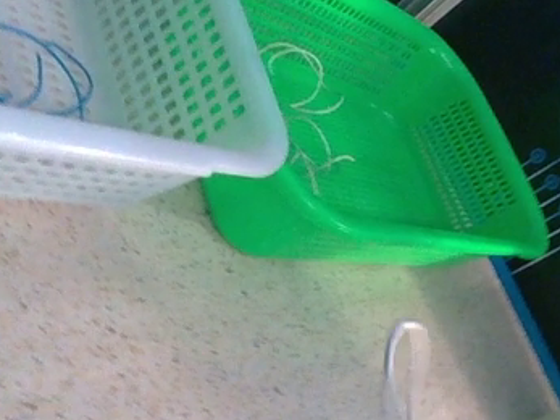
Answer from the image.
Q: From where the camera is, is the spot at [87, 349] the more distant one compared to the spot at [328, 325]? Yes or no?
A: no
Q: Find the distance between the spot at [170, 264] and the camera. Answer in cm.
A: 39.0
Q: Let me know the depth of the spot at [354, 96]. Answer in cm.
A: 65.6
